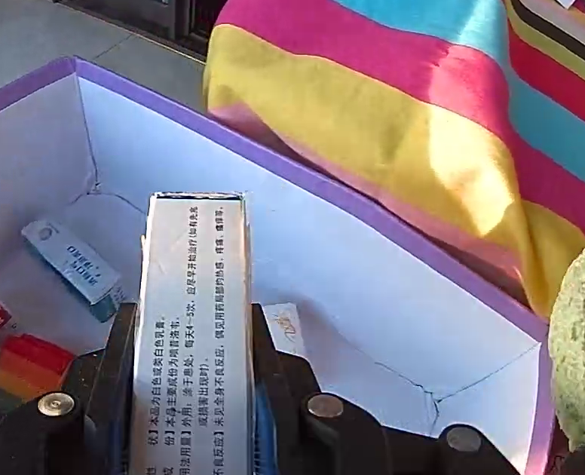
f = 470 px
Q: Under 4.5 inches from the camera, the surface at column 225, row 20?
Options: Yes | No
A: No
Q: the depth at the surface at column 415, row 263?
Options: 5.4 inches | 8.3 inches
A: 8.3 inches
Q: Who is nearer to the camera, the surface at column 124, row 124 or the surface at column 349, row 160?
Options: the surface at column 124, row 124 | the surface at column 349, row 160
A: the surface at column 349, row 160
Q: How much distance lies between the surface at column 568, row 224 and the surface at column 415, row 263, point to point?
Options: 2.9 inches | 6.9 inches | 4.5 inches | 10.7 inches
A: 2.9 inches
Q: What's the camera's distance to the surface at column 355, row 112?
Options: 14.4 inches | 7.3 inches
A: 7.3 inches
